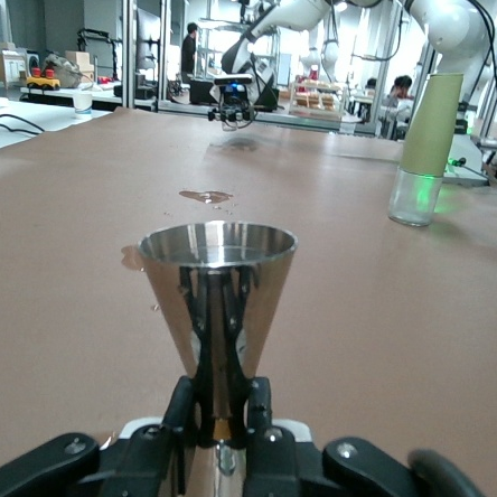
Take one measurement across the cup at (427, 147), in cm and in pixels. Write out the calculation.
Actual size: about 6.6 cm
Endpoints: (405, 142), (448, 153)
Apparent size = sqrt((448 - 405)^2 + (153 - 142)^2) = 44 px
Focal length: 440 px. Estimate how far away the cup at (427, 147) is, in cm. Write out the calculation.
Depth = focal length * actual size / apparent size = 440 * 6.6 / 44 = 66.0 cm
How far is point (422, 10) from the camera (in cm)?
100.4
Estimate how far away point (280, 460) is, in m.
0.106
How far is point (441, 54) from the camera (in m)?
1.036
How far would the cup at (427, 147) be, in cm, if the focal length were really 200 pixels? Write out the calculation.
Depth = focal length * actual size / apparent size = 200 * 6.6 / 44 = 30.0 cm
